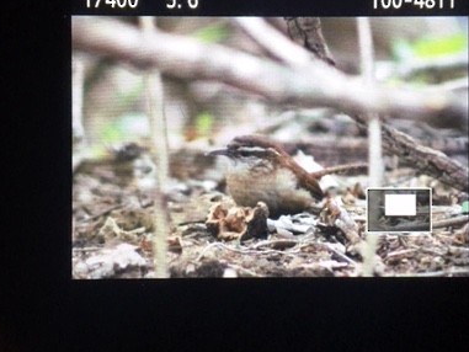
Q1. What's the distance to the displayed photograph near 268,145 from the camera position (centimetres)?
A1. 18.6 cm from the camera.

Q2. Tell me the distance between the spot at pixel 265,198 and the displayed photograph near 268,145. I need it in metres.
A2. 0.008 m

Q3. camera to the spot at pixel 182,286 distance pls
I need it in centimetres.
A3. The spot at pixel 182,286 sits about 18.7 cm away.

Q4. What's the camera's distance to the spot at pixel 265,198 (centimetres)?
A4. Close to 18.6 cm.

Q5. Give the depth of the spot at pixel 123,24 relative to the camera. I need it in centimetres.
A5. 18.5 cm from the camera.

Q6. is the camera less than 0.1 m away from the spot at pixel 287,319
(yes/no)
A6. No.

